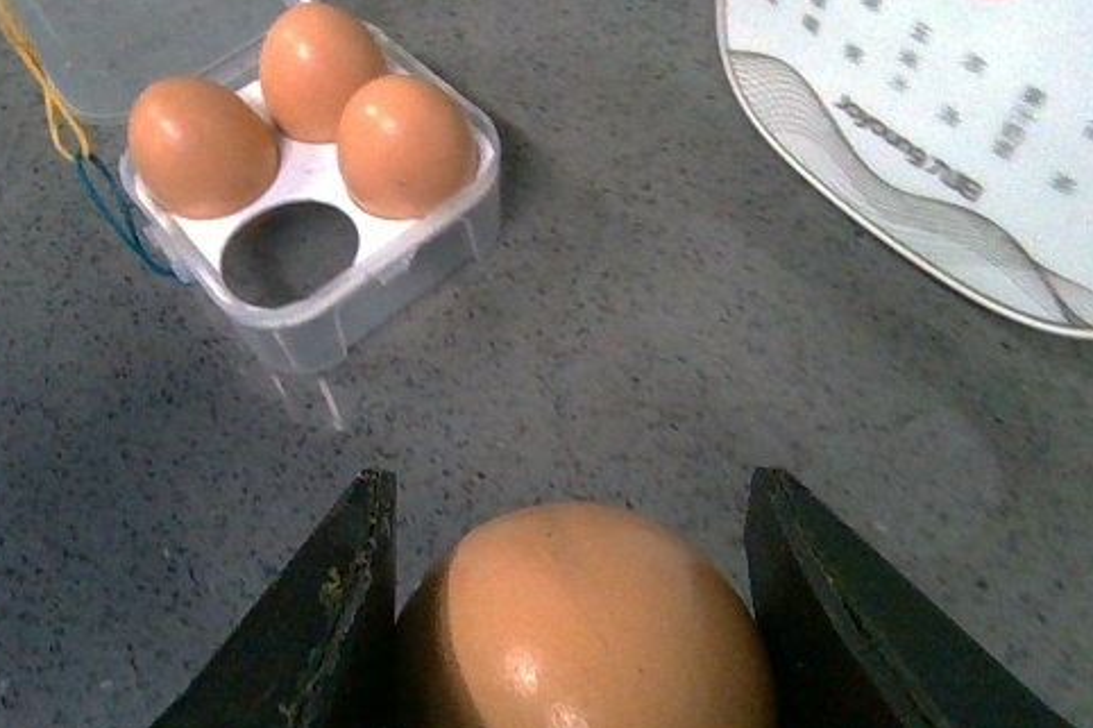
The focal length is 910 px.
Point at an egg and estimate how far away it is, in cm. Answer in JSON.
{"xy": [579, 674], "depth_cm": 7.8}
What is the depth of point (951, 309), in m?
0.27
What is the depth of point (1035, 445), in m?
0.24
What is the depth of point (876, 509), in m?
0.24
